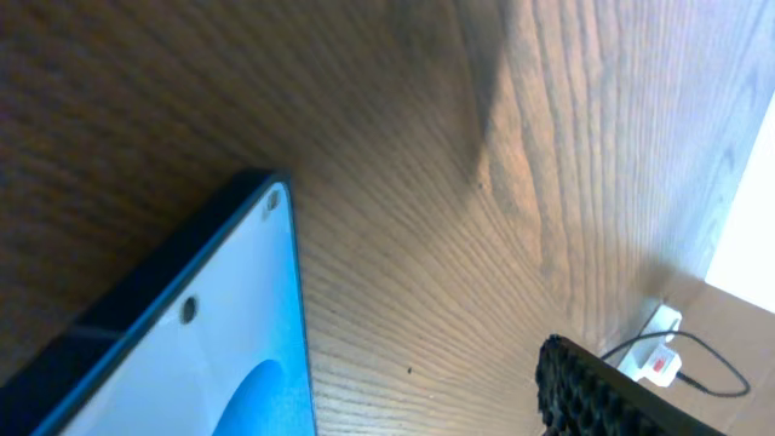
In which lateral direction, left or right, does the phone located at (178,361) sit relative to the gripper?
left
